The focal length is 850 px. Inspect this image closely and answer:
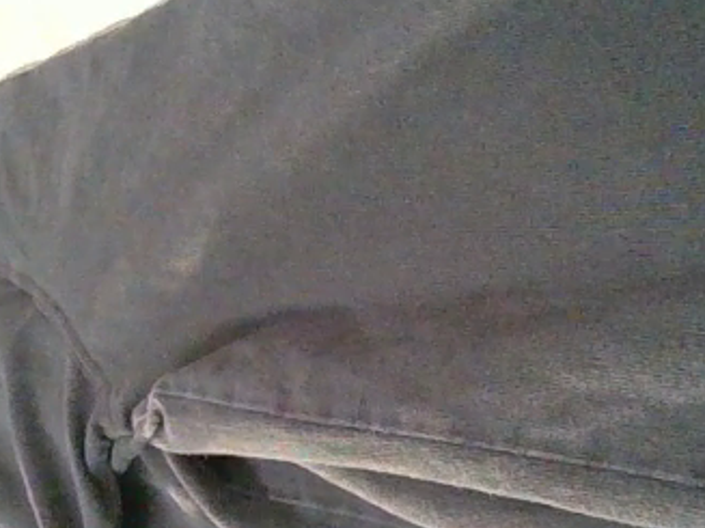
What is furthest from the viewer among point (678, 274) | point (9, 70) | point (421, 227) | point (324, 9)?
point (9, 70)

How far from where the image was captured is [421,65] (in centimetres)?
21.2

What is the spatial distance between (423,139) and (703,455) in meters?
0.098

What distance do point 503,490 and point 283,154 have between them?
0.391 feet

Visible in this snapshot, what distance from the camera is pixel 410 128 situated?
0.707ft

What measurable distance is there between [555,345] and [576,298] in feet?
0.038

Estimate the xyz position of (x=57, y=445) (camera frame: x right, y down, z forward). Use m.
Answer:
(-0.113, 0.069, 0.315)

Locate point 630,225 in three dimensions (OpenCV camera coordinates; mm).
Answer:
(55, -7, 171)

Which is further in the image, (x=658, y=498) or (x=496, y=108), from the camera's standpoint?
(x=496, y=108)

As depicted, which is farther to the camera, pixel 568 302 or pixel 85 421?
pixel 85 421

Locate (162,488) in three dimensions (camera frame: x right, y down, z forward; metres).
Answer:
(-0.068, 0.080, 0.296)

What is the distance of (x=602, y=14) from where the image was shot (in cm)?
17.5

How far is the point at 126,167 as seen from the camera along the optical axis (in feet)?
0.979

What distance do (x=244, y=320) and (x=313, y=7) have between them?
0.092 metres

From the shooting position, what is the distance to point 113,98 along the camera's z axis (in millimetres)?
310

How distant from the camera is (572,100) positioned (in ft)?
0.592

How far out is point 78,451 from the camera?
30.2cm

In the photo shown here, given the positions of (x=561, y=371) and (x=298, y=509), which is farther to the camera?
(x=298, y=509)

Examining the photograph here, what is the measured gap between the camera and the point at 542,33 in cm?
18.6

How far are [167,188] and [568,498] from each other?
16.5cm

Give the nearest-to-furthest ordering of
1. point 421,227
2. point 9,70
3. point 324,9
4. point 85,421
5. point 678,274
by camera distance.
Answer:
point 678,274 → point 421,227 → point 324,9 → point 85,421 → point 9,70

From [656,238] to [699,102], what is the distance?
0.026 metres

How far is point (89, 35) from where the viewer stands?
0.347m
